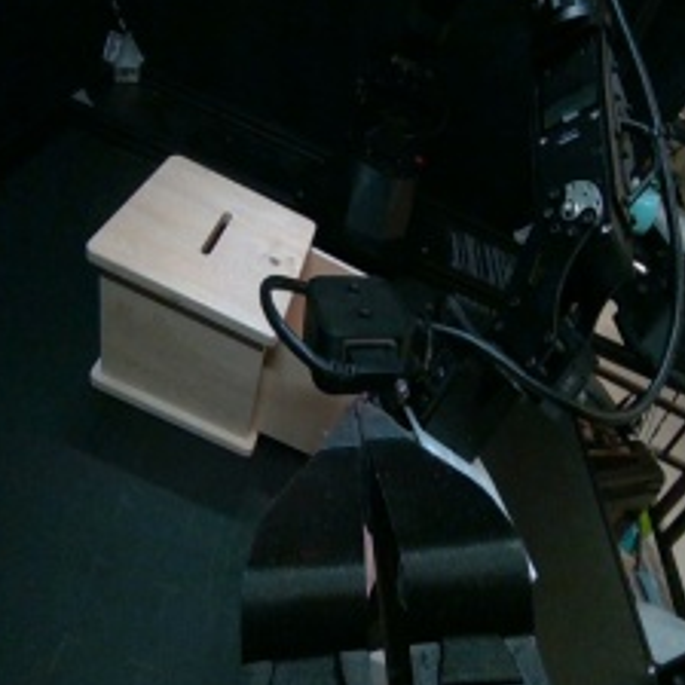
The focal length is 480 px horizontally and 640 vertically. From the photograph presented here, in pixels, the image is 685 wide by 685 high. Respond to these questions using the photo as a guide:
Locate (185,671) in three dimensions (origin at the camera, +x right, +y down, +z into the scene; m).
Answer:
(-0.103, 0.162, 0.310)

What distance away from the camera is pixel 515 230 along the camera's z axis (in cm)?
93.1

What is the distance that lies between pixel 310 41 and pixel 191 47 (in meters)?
0.21

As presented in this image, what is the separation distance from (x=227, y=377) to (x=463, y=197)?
2.125 feet

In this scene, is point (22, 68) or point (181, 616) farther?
point (22, 68)

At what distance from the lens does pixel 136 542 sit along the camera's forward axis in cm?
35.1

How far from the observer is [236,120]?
86.6 cm

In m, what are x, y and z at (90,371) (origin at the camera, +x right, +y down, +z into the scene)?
(-0.227, 0.020, 0.433)

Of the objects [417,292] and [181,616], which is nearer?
[181,616]

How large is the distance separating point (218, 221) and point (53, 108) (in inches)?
16.24

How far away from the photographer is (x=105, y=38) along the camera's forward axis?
80.0 cm

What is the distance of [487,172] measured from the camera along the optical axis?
88.2cm

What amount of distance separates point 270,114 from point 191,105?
0.14 meters

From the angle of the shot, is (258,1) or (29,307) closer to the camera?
(29,307)

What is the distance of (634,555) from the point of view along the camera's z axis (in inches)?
56.48

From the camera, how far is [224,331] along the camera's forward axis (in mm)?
376

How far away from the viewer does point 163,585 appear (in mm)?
339

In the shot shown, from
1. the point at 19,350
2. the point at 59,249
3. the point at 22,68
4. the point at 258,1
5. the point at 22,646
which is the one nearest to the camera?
the point at 22,646

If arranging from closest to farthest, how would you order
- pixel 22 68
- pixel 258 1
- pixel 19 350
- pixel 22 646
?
pixel 22 646 → pixel 19 350 → pixel 22 68 → pixel 258 1

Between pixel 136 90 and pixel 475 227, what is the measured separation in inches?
24.84

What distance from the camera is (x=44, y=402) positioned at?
0.40m

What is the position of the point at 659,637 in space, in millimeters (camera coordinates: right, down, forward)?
(426, 298, 626)

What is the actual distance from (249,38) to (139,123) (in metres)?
0.22
